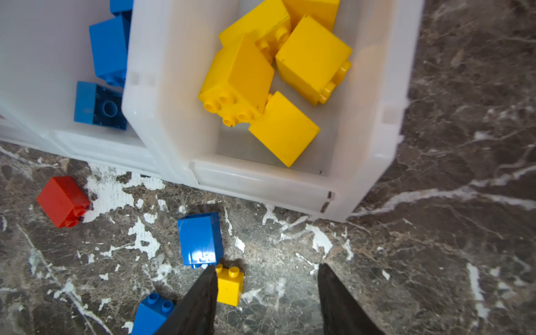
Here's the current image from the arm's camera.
Imagine someone sliding the blue brick at (109,33) over to the yellow lego at (235,88). Right or left, in the image? Answer: right
Left or right: which lateral move takes the gripper toward the blue lego at (200,232)? Answer: left
To bring the blue brick at (109,33) over to the yellow lego at (235,88), does the robot need to move it down or up in the image? Answer: down
Look at the blue lego at (200,232). Is the yellow lego at (235,88) closer to the camera than that, or farther? Answer: closer
